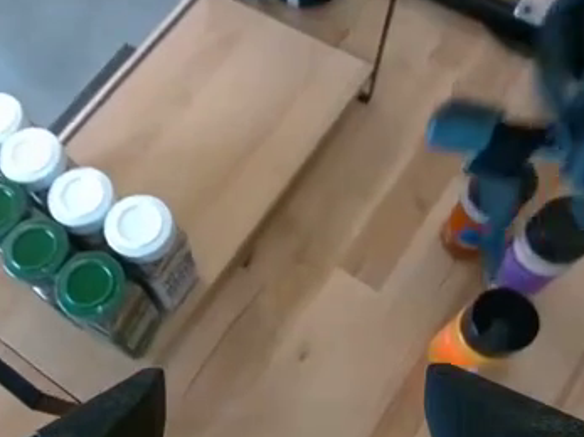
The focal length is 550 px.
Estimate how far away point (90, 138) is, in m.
0.51
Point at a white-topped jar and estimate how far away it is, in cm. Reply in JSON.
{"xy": [143, 234], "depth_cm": 35.1}
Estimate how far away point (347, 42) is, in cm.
58.3
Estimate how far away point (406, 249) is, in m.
0.50
